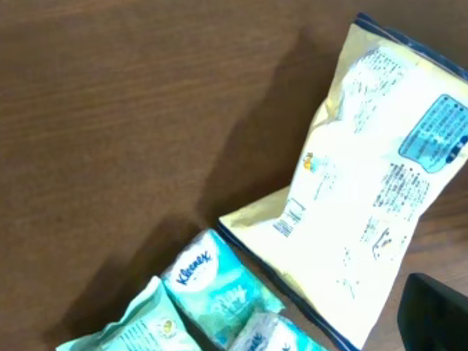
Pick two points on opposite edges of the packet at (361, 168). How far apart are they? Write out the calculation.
True size ≈ 20.8 cm
Opposite edges: (286, 291), (434, 51)
Size in pixels = sqrt((434 - 286)^2 + (291 - 51)^2) = 282 px
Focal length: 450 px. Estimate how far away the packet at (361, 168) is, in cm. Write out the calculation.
Distance from the camera = focal length * true size / size in pixels = 450 * 20.8 / 282 = 33.2 cm
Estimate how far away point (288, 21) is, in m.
0.400
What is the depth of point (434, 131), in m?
0.329
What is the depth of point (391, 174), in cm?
32.9
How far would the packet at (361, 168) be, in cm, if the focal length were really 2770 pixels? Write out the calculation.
Distance from the camera = focal length * true size / size in pixels = 2770 * 20.8 / 282 = 204.3 cm
